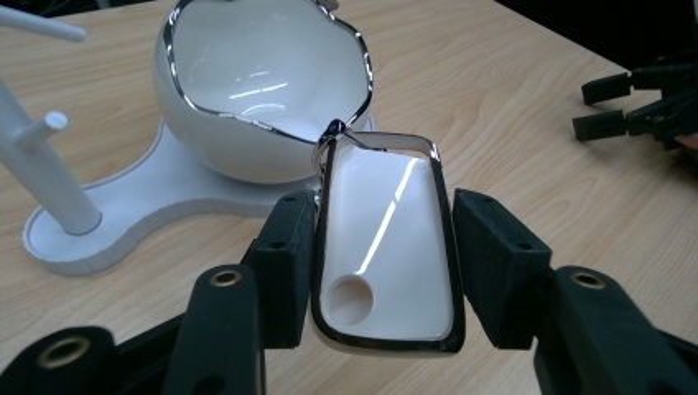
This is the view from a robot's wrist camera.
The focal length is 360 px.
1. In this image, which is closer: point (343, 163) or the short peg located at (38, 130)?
point (343, 163)
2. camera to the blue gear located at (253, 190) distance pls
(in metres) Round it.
no blue gear in this image
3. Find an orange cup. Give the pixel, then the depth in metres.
not in view
